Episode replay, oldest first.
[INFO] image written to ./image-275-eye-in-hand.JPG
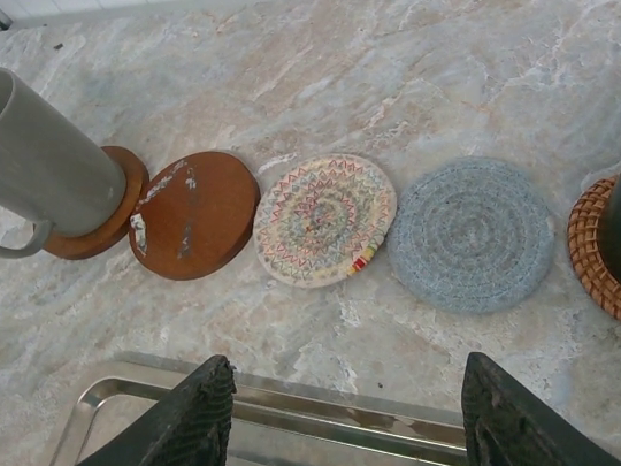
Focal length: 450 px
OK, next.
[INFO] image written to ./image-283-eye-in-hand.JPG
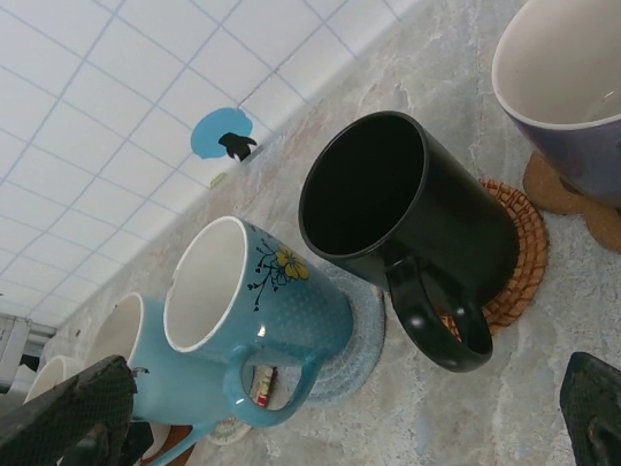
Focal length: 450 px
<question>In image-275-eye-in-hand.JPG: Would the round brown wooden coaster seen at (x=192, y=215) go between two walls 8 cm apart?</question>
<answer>no</answer>
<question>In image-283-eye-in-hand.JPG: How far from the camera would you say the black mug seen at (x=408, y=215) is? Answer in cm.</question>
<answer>18.7</answer>
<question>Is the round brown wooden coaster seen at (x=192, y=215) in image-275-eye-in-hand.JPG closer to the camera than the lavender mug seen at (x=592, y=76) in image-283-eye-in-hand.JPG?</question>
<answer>no</answer>
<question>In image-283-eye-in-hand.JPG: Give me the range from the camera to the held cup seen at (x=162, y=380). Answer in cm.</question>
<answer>29.1</answer>
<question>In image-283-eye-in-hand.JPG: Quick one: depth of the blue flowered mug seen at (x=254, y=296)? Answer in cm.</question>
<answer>23.9</answer>
